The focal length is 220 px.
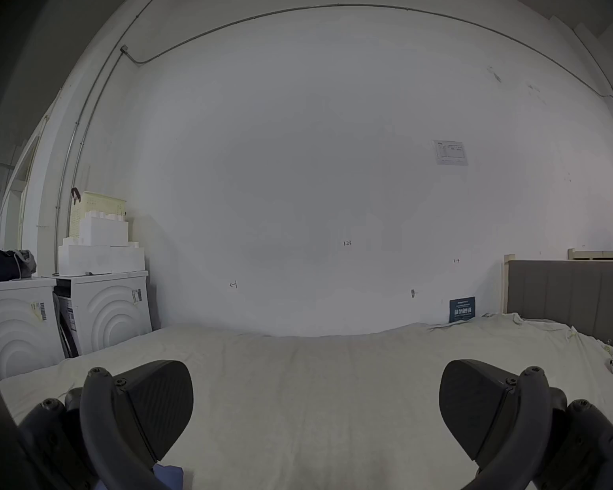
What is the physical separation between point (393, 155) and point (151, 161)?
1692 millimetres

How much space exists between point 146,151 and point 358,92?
163.0cm

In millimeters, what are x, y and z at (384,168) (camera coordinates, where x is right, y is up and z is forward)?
(423, 422, 1138)

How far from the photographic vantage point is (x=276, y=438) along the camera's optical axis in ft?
1.163

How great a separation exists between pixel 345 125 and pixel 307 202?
1.700 feet

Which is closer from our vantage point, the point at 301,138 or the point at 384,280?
the point at 384,280

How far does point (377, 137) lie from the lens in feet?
3.774

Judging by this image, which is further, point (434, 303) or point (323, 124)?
point (323, 124)

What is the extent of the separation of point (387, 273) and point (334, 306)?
0.327 meters

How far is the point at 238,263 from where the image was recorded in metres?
1.228

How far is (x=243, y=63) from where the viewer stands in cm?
131.0

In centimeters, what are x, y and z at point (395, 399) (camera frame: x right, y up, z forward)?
(22.7, -40.3, 46.0)

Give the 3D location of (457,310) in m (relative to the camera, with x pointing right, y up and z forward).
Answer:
(0.844, -0.361, 1.030)

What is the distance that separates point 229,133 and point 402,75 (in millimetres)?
1222

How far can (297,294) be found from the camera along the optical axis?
3.829 feet

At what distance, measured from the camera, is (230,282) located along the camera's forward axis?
4.031 ft

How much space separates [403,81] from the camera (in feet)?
3.731

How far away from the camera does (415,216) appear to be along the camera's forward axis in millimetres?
1104

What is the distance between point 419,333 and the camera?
901 millimetres

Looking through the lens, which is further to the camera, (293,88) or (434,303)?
(293,88)

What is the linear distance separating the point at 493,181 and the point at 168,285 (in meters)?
2.192
